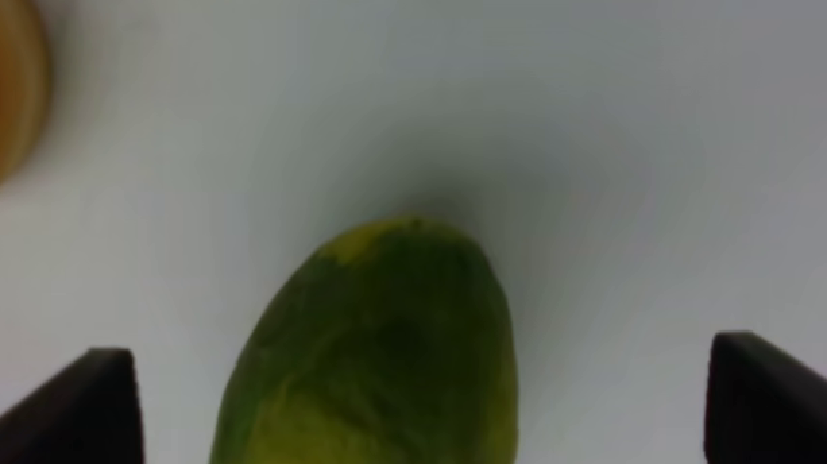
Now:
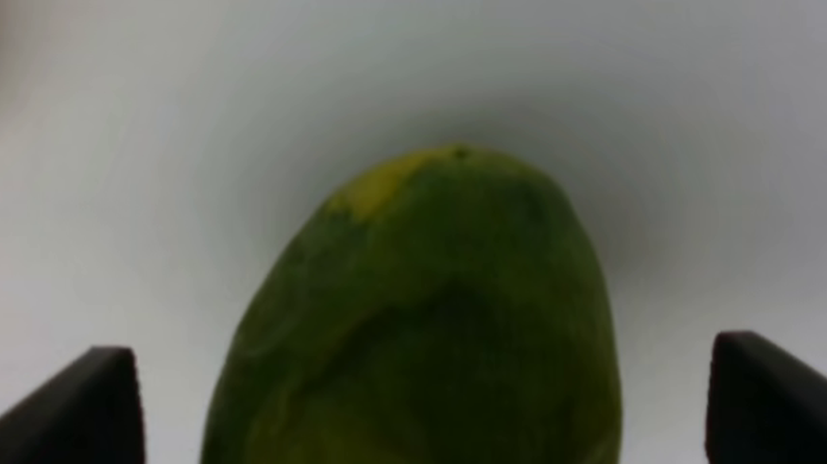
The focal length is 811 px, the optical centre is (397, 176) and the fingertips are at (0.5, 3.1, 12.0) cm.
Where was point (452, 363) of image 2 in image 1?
[392, 369]
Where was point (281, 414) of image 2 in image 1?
[281, 397]
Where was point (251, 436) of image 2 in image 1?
[258, 413]
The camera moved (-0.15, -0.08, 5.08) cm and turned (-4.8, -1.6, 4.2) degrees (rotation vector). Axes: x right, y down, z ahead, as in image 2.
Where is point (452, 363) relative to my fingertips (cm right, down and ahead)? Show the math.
Match in image 1: (392, 369)
Lens distortion: small
Without the rotation = (392, 369) rotated by (4.8, 1.6, -4.2) degrees = (426, 298)
Disparity in y = 298 − 363 = -65 px
Pixels from centre = 298 − 176 = 122 px
Depth = (focal length × move down − pixels from centre × move ahead) / disparity = (811 × (-0.08) − 122 × 5.08) / (-65) = (-64.88 − 619.76) / (-65) = -684.64 / (-65) = 10.5 cm
Right of the camera = (x − centre x) × depth / focal length = (452 − 397) × 10.5 / 811 = 0.7 cm
Down from the camera = (y − centre y) × depth / focal length = (363 − 176) × 10.5 / 811 = 2.4 cm
From the fingertips = (right, down, depth) − fingertips = (0.7, 2.4, 10.5) − (0.5, 3.1, 12.0) = (0.2, -0.7, -1.5) cm
Between the fingers? maybe
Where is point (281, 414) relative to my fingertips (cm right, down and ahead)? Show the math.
Match in image 1: (281, 397)
Lens distortion: small
Without the rotation = (281, 397) rotated by (4.8, 1.6, -4.2) degrees = (320, 332)
Disparity in y = 332 − 414 = -82 px
Pixels from centre = 332 − 176 = 156 px
Depth = (focal length × move down − pixels from centre × move ahead) / disparity = (811 × (-0.08) − 156 × 5.08) / (-82) = (-64.88 − 792.48) / (-82) = -857.36 / (-82) = 10.5 cm
Right of the camera = (x − centre x) × depth / focal length = (281 − 397) × 10.5 / 811 = -1.5 cm
Down from the camera = (y − centre y) × depth / focal length = (414 − 176) × 10.5 / 811 = 3.1 cm
From the fingertips = (right, down, depth) − fingertips = (-1.5, 3.1, 10.5) − (0.5, 3.1, 12.0) = (-2.0, 0.0, -1.5) cm
Between the fingers? yes
